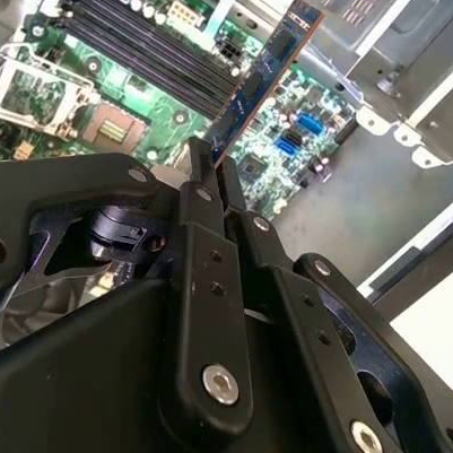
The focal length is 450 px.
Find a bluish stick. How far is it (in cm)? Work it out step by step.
Pixel: (266, 80)
Opposite edges: (216, 147), (311, 5)
Span in the image = √((311 - 216)² + (147 - 5)²) = 171 px
True span ≈ 5.4 cm
Distance from the camera = focal length × true span / span in the image = 450 × 5.4 / 171 = 14.2 cm
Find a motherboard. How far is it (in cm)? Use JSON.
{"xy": [282, 137], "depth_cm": 35.0}
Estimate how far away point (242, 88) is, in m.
0.154
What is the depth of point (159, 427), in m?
0.060
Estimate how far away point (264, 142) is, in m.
0.358
